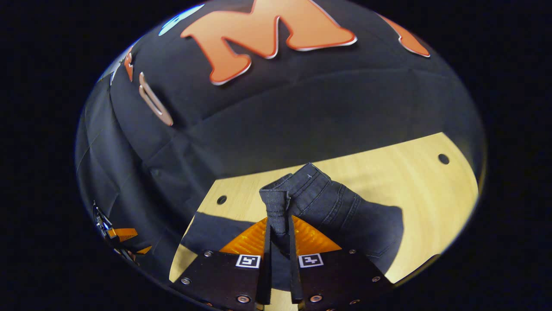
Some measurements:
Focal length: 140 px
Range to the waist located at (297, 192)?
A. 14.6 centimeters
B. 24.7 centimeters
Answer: A.
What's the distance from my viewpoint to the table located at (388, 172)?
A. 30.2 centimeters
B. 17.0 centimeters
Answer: A.
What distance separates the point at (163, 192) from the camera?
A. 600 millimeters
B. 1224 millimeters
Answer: A.
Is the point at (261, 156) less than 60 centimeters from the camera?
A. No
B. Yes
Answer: B.
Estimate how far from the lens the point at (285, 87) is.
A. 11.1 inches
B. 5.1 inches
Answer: A.
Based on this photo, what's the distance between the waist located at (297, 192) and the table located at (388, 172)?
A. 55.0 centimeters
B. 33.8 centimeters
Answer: B.
